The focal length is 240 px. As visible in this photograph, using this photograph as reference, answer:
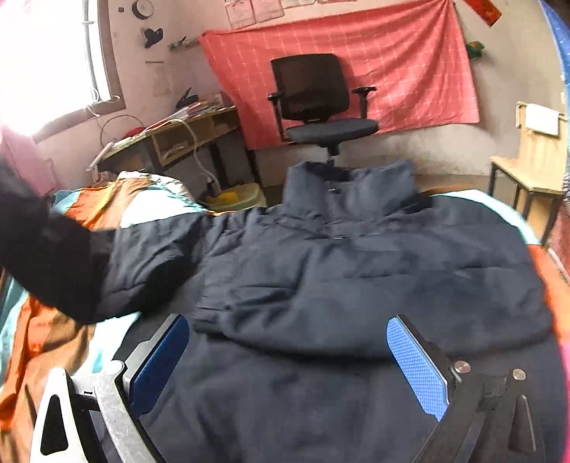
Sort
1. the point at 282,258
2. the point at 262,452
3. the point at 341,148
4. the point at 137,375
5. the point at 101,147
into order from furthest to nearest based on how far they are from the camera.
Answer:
the point at 341,148, the point at 101,147, the point at 282,258, the point at 262,452, the point at 137,375

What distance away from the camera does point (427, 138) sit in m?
1.400

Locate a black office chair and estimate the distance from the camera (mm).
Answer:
(315, 95), 1258 mm

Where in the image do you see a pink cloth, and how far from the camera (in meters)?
(369, 56), 1.174 meters

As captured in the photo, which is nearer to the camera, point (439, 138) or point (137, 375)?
point (137, 375)

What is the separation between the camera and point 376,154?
61.59 inches

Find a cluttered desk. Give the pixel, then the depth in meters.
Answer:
(183, 133), 0.887 meters

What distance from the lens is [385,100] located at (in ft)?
4.330

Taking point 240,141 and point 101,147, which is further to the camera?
point 240,141

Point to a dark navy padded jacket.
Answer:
(350, 257)

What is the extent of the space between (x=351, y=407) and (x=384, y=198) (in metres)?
0.298

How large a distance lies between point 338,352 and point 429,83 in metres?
1.776

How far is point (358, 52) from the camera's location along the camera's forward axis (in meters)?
1.173

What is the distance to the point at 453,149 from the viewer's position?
1.379 m

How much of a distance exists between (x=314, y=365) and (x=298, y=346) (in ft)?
0.076

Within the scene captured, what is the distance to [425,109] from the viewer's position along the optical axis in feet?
4.213

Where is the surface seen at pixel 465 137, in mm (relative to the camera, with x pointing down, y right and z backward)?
(-731, 1330, -1299)

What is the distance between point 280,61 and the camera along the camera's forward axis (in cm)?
118.3

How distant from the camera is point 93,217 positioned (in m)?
0.496

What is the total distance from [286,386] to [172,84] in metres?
1.722

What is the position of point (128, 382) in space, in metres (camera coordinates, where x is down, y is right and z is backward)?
(0.048, -0.052, -0.053)

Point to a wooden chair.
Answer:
[532,165]
